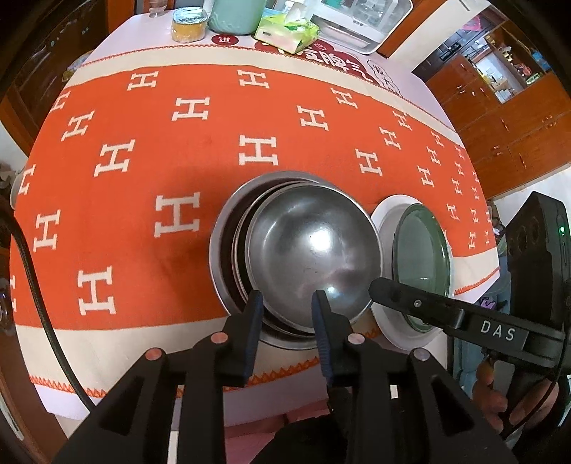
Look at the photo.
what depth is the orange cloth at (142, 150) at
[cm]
The depth of the orange cloth at (142, 150) is 19.3 cm.
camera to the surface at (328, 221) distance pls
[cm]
The depth of the surface at (328, 221) is 17.3 cm.
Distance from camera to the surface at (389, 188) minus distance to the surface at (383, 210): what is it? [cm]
The front-to-back separation from the surface at (383, 210) back to the surface at (389, 188) is 4.4 cm.
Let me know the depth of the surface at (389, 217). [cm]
The surface at (389, 217) has a depth from the camera of 26.5 cm.
